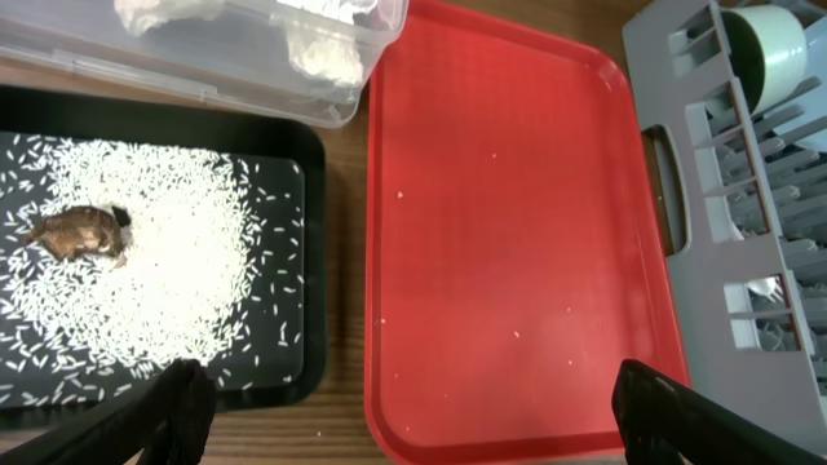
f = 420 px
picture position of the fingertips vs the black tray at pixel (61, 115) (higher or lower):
Lower
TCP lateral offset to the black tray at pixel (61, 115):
Left by 8.7 inches
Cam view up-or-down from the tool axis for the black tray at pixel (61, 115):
Up
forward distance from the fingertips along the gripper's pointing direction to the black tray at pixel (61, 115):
7.6 inches
